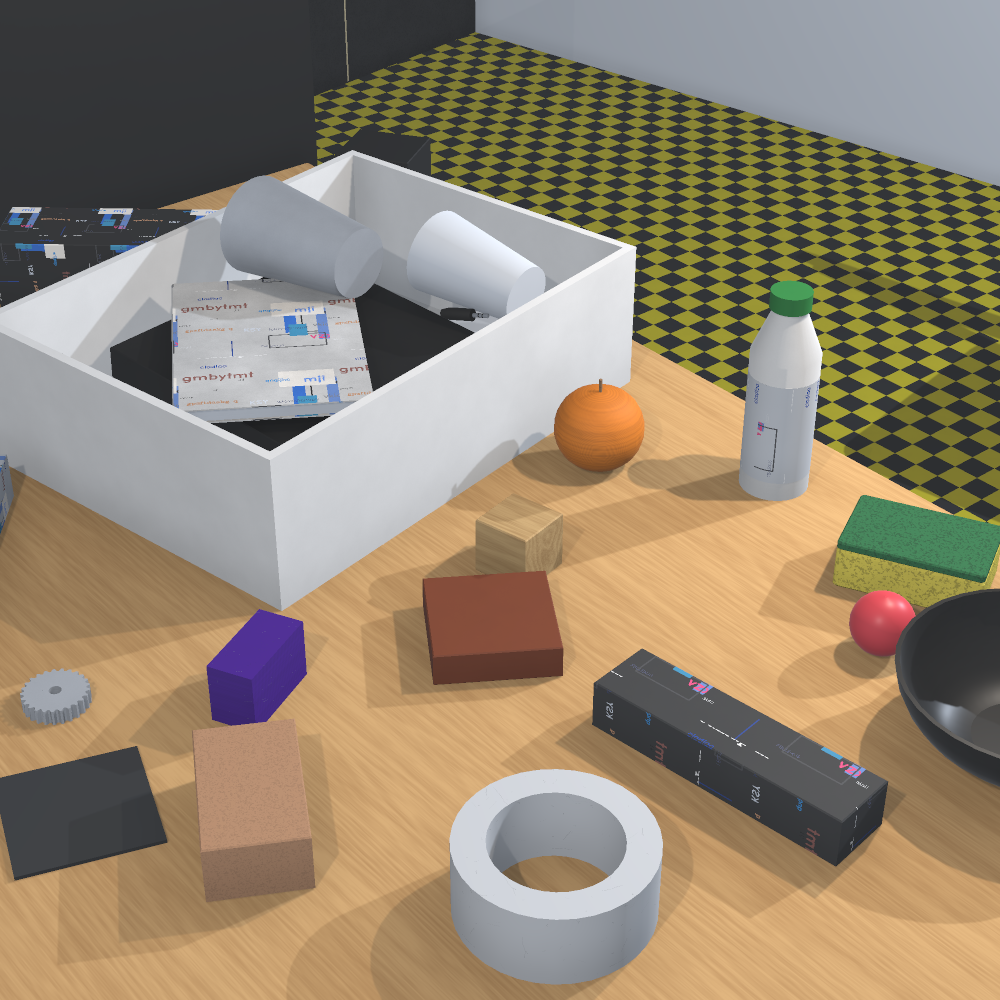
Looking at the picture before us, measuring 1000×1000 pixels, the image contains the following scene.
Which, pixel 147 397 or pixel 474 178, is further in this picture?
pixel 474 178

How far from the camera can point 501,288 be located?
1.40m

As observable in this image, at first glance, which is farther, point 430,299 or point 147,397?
point 430,299

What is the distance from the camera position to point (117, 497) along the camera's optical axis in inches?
52.00

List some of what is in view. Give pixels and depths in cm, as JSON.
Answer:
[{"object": "tile", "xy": [78, 812], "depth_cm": 108.3}, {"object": "box", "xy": [491, 628], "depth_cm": 119.5}]

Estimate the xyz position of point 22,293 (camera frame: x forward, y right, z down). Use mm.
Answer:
(1585, -407, -176)

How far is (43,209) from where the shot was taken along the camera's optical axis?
1.62 metres

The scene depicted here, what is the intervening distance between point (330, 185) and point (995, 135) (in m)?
2.77

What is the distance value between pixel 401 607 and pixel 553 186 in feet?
9.55

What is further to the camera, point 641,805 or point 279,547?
point 279,547

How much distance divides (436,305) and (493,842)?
685 mm

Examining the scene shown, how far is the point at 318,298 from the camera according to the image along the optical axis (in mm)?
1431

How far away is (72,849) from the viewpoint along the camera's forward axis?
1057 mm

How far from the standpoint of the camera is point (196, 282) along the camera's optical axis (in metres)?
1.50

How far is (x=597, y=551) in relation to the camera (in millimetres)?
1308

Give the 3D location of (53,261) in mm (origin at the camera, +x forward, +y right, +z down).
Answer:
(1568, -377, -201)

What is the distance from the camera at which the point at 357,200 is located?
1612 millimetres

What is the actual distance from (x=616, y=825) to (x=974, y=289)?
9.304ft
